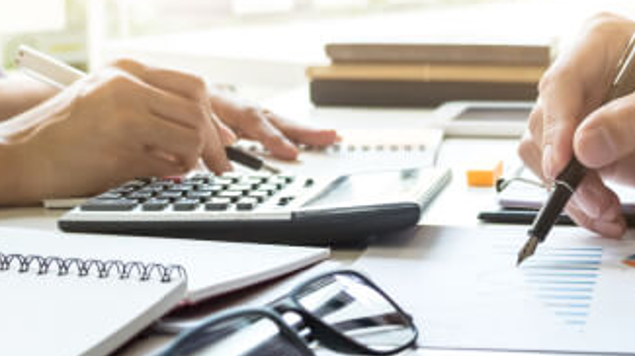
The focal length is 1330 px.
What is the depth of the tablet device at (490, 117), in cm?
148.6
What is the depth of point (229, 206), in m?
0.95
